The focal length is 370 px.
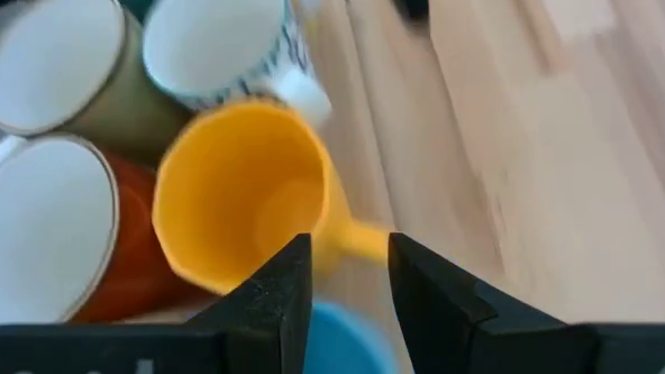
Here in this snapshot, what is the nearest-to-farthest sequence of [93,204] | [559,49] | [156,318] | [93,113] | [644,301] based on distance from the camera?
1. [93,204]
2. [93,113]
3. [156,318]
4. [644,301]
5. [559,49]

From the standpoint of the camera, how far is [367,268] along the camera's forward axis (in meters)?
0.233

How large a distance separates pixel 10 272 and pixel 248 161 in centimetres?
11.3

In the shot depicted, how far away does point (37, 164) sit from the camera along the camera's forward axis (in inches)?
6.38

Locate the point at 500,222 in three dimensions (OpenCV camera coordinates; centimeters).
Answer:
(12.0, 2.6, 26.4)

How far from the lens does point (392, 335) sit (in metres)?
0.219

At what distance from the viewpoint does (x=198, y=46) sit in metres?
0.176

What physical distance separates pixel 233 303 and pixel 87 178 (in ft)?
0.425

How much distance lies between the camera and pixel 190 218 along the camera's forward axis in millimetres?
175

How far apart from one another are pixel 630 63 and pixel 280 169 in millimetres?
274

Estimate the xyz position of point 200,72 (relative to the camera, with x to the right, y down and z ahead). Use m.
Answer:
(-0.063, -0.055, 0.171)

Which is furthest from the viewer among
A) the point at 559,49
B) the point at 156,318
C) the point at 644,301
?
the point at 559,49

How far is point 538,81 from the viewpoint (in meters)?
0.288

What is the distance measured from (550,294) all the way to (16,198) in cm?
30.8

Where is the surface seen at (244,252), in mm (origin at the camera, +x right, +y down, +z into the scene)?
(-53, 39, 216)

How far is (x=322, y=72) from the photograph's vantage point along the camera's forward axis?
282 millimetres

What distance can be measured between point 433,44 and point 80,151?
0.278 meters

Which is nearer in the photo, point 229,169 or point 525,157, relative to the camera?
point 229,169

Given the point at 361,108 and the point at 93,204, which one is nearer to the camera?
the point at 93,204

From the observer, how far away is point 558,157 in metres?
0.268

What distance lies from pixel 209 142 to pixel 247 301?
0.418ft

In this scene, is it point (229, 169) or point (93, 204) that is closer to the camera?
point (93, 204)

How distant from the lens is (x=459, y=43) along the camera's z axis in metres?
0.313
